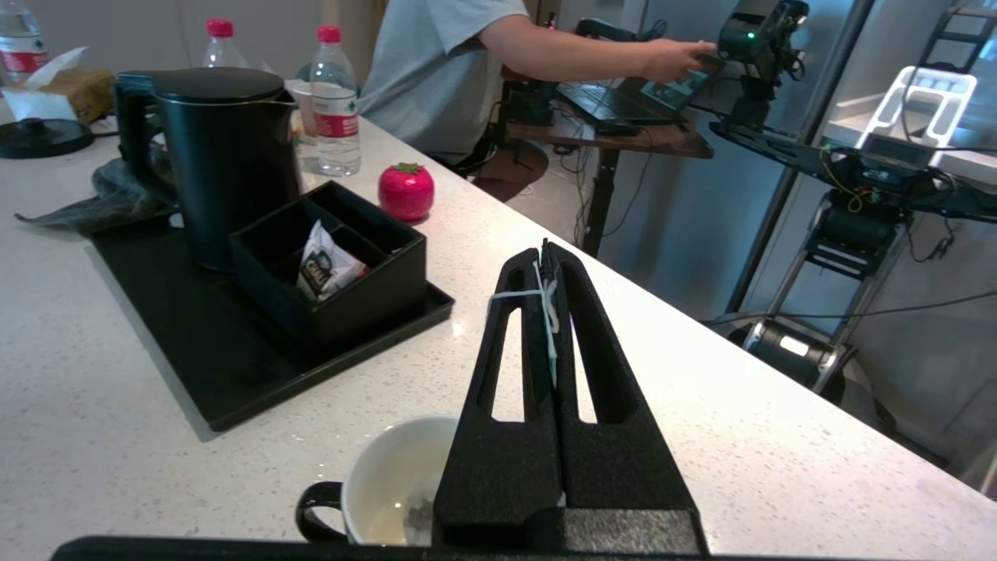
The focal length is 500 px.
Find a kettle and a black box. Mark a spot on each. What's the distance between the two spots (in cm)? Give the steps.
Kettle: at (227, 106), depth ≈ 45.5 cm
Black box: at (382, 298), depth ≈ 45.4 cm
Gap across the image ≈ 22.7 cm
Depth gap = 45.5 - 45.4 = 0.1 cm
Distance = √(gap across the image² + depth gap²) = √(22.7² + 0.1²) = 22.7 cm
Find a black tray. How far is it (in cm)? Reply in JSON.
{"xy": [244, 367], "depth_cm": 42.8}
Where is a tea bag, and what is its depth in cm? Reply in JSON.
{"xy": [330, 269], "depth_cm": 43.6}
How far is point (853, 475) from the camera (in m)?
0.387
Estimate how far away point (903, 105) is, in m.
1.031
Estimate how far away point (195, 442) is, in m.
0.368
